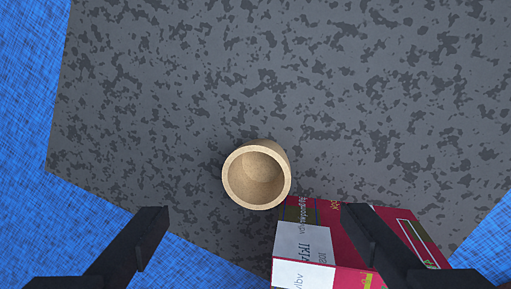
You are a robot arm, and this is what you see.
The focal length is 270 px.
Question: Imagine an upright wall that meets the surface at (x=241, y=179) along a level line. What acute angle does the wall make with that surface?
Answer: 9 deg

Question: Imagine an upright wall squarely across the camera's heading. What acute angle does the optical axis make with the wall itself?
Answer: 19 deg

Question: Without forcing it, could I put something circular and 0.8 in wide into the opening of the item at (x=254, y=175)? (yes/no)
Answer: yes

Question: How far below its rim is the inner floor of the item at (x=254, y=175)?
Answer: 1.2 in

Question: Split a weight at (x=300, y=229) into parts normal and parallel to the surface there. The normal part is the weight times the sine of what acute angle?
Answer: 0 deg

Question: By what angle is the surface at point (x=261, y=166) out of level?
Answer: 0 deg

